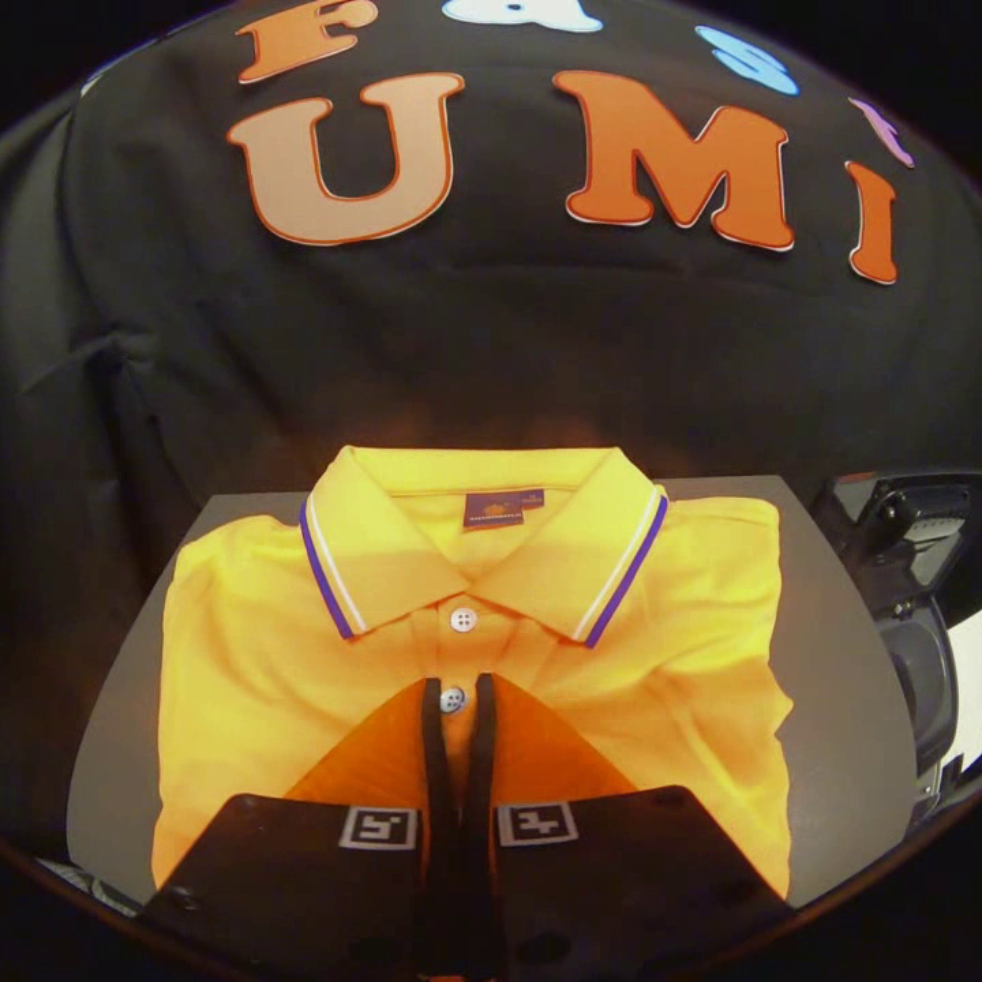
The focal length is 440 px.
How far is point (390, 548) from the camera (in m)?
0.190
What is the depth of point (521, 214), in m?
0.445
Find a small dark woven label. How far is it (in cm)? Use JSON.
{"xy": [503, 508], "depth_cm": 22.6}
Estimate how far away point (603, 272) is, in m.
0.499
